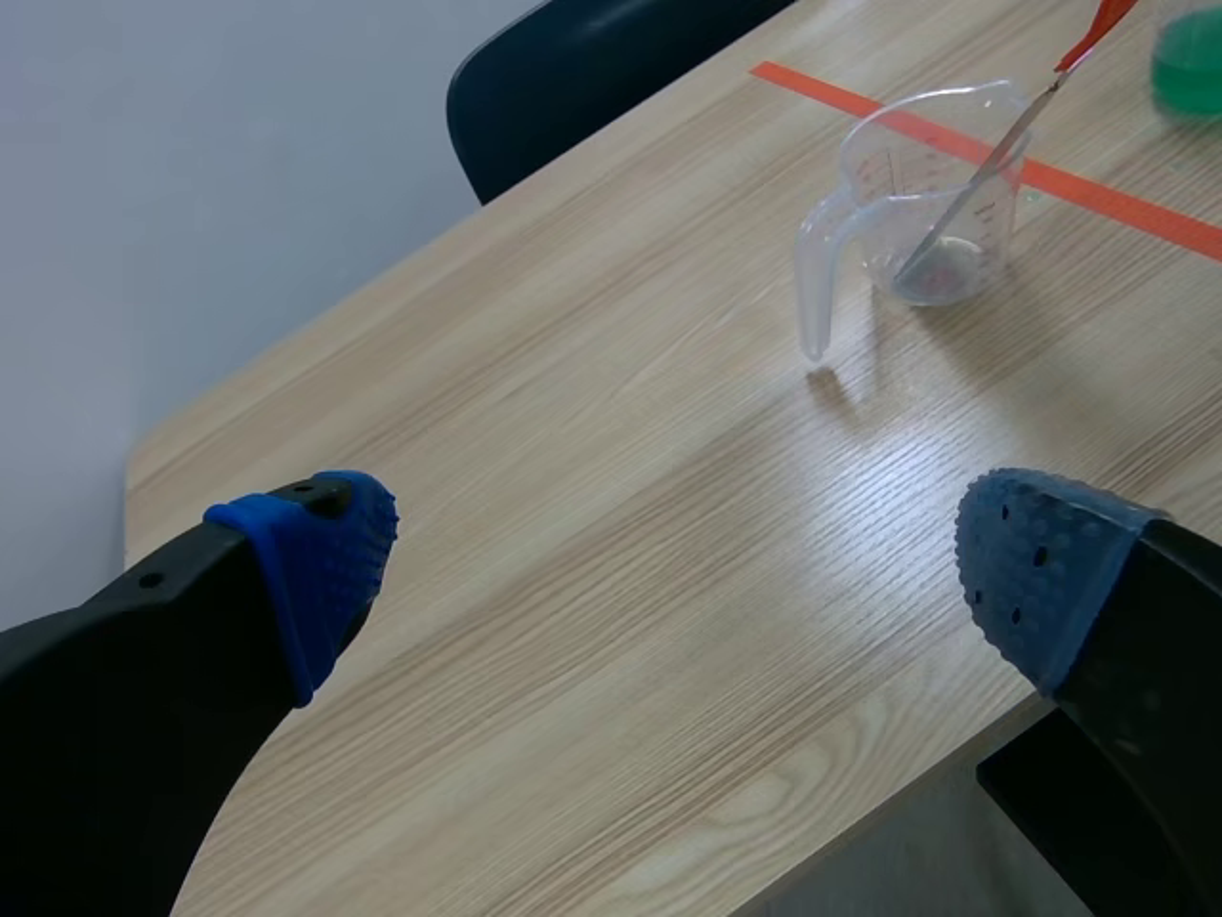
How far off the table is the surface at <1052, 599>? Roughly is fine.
It's 0.22 meters up.

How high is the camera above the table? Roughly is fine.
The camera is at 0.32 meters.

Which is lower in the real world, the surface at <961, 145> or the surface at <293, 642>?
The surface at <961, 145> is lower.

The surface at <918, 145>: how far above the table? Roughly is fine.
Its height is 0.06 meters.

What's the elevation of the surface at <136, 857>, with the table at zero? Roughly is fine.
It's 0.26 meters up.

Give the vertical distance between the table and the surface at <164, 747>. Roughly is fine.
Its height is 0.26 meters.

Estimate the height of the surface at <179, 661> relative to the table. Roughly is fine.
It's 0.26 meters up.

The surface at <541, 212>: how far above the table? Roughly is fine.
Its height is 0.00 meters.

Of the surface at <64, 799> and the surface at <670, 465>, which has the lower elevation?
It's the surface at <670, 465>.

